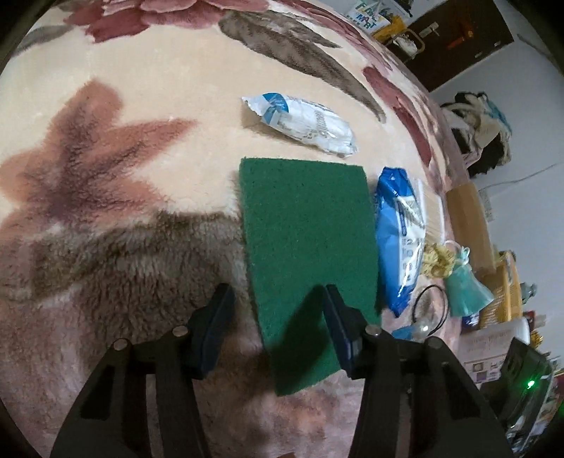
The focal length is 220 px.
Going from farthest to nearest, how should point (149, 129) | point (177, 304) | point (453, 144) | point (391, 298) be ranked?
1. point (453, 144)
2. point (391, 298)
3. point (149, 129)
4. point (177, 304)

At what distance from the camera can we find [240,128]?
0.482 ft

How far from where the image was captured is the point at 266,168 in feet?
0.379

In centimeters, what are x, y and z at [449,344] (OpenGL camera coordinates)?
(24.3, -15.8, -21.2)

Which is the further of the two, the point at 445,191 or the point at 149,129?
the point at 445,191

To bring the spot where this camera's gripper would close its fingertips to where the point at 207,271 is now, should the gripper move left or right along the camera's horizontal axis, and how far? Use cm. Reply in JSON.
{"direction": "left", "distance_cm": 3.7}

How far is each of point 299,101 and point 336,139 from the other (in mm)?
44

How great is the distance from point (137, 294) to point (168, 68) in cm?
19.7

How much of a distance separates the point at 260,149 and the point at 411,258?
0.138 m

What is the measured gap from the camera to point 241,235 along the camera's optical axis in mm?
116

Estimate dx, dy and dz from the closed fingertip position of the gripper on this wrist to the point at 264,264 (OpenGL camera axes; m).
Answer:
(-0.008, 0.020, 0.019)

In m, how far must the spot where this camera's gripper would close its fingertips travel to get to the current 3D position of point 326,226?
0.049

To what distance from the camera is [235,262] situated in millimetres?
112

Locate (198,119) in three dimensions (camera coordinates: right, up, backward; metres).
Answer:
(-0.061, 0.084, -0.134)

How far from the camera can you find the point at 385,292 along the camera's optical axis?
150 millimetres

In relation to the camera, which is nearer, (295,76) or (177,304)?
(177,304)

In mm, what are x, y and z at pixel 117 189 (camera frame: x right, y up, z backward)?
(-91, 26, -94)

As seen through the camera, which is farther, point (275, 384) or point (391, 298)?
point (391, 298)

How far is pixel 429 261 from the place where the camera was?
191 millimetres

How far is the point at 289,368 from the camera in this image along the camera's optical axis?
0.370ft

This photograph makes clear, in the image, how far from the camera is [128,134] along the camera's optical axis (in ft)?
0.346

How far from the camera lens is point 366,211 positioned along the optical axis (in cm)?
15.0

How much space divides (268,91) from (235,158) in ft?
0.334

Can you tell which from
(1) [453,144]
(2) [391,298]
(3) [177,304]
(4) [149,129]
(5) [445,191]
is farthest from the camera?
(1) [453,144]

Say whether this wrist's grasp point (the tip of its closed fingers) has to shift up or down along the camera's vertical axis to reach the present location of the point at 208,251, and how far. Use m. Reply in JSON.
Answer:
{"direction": "up", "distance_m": 0.026}

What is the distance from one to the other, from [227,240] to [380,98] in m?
0.349

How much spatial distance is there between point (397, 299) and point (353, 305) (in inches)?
1.45
